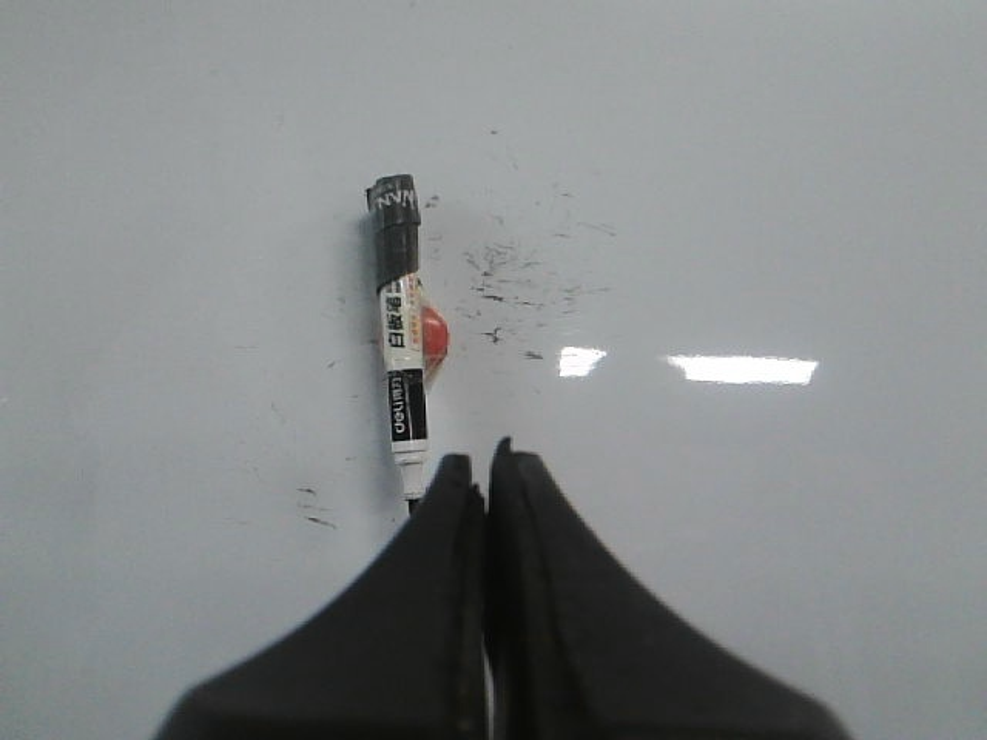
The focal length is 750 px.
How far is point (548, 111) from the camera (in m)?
0.336
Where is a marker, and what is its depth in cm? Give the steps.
Location: (392, 201)
Opposite edges: (381, 344), (422, 340)
Size in the image = sqrt((422 - 381)^2 + (344 - 340)^2) = 41 px
True size: about 1.7 cm
Distance = focal length * true size / size in the image = 750 * 1.7 / 41 = 31.1 cm
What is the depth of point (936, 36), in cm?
33.9
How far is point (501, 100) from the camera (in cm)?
33.7
